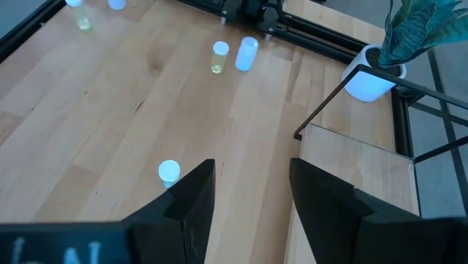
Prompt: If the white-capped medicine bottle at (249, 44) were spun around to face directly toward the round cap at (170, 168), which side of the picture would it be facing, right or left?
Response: left

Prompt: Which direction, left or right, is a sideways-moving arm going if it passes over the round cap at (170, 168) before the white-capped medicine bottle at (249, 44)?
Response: right

